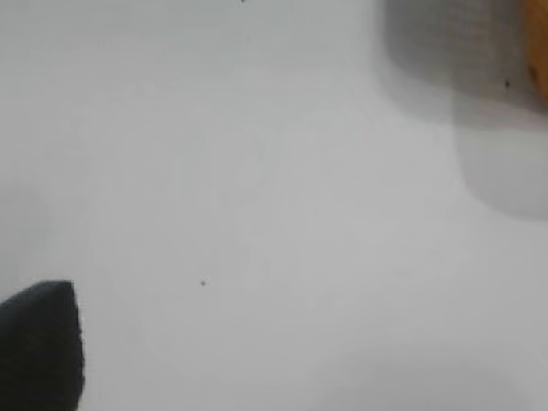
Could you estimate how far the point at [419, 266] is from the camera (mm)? 359 mm
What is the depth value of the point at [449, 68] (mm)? 406 mm
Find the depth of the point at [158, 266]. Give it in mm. 359 mm
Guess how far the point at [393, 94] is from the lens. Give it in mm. 400 mm
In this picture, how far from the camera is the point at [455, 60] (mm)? 409 mm
